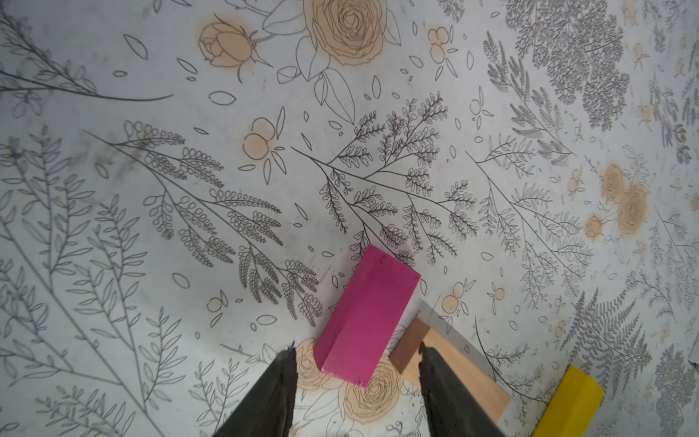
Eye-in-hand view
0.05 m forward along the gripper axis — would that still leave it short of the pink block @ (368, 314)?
Nope.
